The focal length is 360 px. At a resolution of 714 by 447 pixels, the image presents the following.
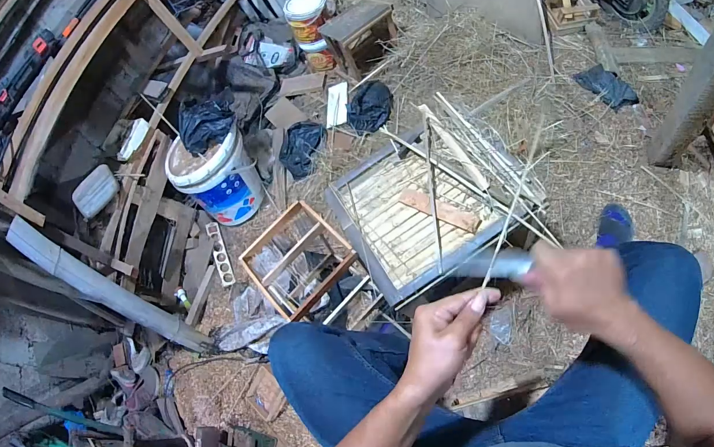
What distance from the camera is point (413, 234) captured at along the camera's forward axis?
2.453 feet

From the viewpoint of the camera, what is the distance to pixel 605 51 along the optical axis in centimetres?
101.6

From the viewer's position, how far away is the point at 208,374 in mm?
1076

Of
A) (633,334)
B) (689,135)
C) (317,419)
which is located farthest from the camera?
(689,135)

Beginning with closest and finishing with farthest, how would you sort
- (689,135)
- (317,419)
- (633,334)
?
(633,334) < (317,419) < (689,135)

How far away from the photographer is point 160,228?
55.21 inches

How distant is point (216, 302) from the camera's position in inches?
50.66

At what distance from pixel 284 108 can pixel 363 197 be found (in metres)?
0.89

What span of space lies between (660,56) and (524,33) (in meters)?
0.64

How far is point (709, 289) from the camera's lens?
63.9cm

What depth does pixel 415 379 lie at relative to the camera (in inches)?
13.35

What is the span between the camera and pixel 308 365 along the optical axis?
0.55 m

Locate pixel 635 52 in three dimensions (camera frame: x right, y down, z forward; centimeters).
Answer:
(114.0, -74.8, 103.6)

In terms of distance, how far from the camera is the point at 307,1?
4.200ft

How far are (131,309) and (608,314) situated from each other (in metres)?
1.18

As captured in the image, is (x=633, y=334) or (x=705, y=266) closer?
(x=633, y=334)

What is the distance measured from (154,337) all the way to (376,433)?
4.403 ft

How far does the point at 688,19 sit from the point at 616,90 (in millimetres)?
674

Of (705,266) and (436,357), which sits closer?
(436,357)

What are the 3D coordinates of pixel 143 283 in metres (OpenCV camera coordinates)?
(-1.006, 0.270, 1.423)

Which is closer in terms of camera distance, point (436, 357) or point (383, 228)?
point (436, 357)

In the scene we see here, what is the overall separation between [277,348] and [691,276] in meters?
0.69

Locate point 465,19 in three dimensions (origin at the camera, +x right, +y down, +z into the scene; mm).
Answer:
(404, -831, 1225)
